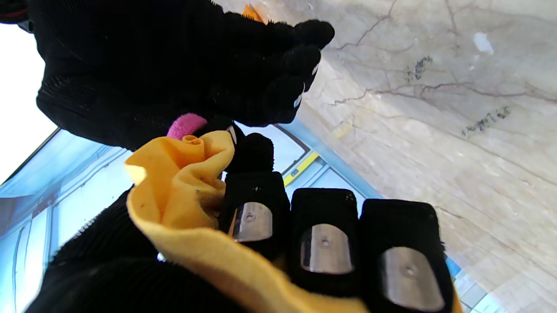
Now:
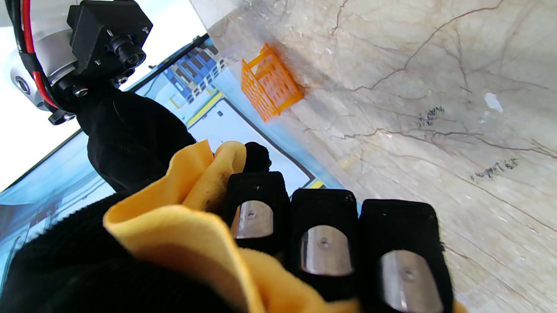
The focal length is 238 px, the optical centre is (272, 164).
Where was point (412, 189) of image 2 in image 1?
[405, 151]
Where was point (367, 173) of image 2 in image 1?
[361, 141]
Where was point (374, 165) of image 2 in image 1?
[366, 130]
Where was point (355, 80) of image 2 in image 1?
[340, 36]
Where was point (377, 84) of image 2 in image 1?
[363, 38]
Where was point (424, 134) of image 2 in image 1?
[413, 89]
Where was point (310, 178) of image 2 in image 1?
[305, 150]
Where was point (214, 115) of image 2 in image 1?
hidden
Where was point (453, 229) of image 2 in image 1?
[447, 189]
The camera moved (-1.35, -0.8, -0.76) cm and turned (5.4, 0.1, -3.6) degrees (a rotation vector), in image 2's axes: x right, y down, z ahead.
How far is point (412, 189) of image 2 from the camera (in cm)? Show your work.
In image 1: (405, 151)
Lens distortion: small
Without the rotation = (405, 151) rotated by (-5.4, -0.1, 3.6) degrees = (404, 182)
Parallax in x = 404 - 412 = -8 px, too small to triangulate
Estimated depth ≈ 27.2 cm
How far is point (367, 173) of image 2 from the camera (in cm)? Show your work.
In image 1: (361, 141)
Lens distortion: small
Without the rotation = (361, 141) rotated by (-5.4, -0.1, 3.6) degrees = (361, 169)
Parallax in x = 361 - 367 = -6 px, too small to triangulate
Estimated depth ≈ 36.1 cm
